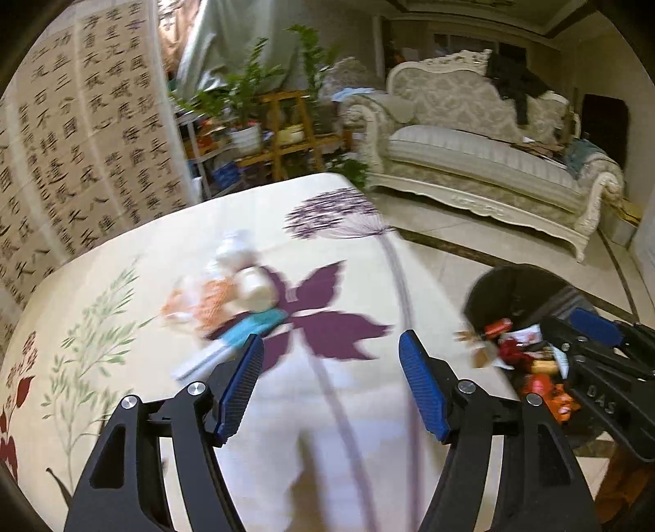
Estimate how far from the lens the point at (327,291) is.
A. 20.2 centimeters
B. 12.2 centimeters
A
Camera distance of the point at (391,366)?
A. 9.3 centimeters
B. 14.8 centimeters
B
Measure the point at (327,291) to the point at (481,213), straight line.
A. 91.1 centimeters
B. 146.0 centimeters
B
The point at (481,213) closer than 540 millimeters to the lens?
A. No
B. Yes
A
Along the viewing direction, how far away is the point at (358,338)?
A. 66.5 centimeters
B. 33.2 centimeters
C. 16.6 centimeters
C
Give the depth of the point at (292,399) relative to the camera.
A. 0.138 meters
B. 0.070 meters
A
